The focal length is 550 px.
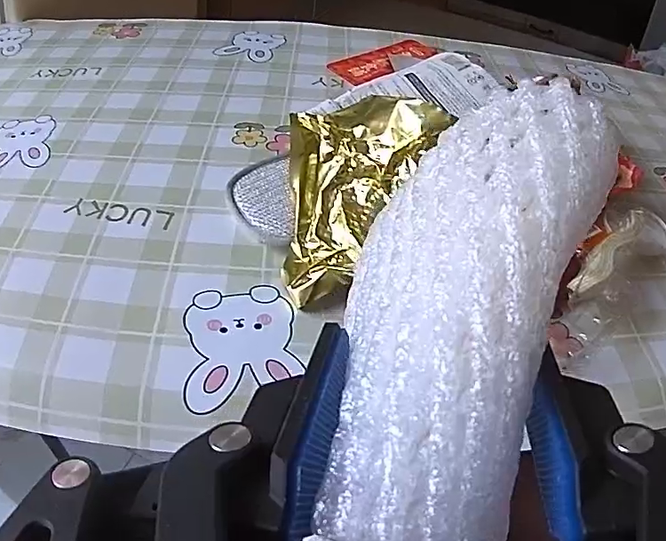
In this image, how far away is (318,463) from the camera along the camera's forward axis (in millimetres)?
89

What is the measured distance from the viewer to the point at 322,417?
95mm

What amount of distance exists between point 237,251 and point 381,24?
6.086 feet

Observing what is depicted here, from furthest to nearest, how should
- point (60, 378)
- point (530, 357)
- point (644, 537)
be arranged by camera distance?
point (60, 378), point (530, 357), point (644, 537)

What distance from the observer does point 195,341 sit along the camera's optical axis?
0.328 m

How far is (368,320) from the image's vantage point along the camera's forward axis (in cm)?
11.3

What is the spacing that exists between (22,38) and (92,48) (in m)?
0.135

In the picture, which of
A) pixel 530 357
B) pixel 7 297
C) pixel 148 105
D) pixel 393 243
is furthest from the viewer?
pixel 148 105

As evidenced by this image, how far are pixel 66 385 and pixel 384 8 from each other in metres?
2.180

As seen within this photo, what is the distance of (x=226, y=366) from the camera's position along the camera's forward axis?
318 mm

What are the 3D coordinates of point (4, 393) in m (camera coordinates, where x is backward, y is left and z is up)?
(-0.286, 0.203, -0.080)

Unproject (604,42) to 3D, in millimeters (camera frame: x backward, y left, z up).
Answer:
(-2030, -1174, 992)

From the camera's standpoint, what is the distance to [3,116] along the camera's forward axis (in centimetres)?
48.5

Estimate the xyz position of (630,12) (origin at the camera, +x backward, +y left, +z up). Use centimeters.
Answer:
(-188.5, -124.9, 108.6)

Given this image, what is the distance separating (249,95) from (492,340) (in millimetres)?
496

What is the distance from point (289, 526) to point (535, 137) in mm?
102

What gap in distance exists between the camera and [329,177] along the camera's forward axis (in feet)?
1.202

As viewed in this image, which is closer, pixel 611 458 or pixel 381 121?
pixel 611 458

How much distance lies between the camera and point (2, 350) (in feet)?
1.004

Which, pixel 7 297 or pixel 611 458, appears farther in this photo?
pixel 7 297

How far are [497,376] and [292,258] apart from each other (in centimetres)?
27.5

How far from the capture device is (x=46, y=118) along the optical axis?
48.8 cm

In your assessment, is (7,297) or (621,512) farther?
(7,297)
